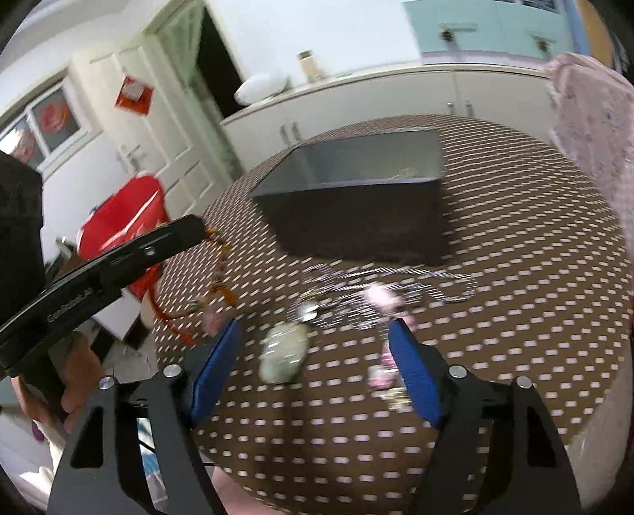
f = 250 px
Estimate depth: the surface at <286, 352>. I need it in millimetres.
146 millimetres
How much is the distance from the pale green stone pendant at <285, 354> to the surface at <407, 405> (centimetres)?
7.9 centimetres
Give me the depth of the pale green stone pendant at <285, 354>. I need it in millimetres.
146 millimetres
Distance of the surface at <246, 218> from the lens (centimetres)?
30.5 centimetres
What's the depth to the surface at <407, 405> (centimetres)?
10.7 centimetres
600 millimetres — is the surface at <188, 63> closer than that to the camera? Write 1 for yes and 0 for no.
0
